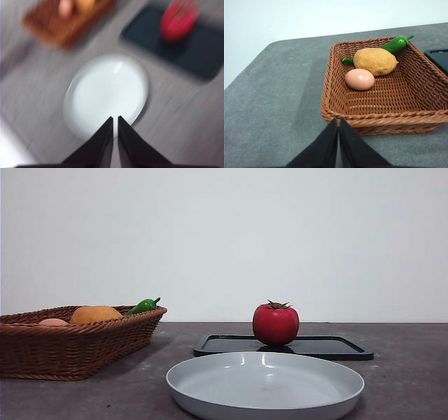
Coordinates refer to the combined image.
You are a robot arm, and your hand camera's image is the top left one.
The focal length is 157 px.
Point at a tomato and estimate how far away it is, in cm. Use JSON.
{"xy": [178, 22], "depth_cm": 36.0}
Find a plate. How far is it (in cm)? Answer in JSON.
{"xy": [105, 94], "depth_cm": 37.3}
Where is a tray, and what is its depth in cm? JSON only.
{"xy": [196, 49], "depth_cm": 38.9}
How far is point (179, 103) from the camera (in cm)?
33.6
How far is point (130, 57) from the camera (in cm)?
41.8
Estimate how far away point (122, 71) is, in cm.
39.5
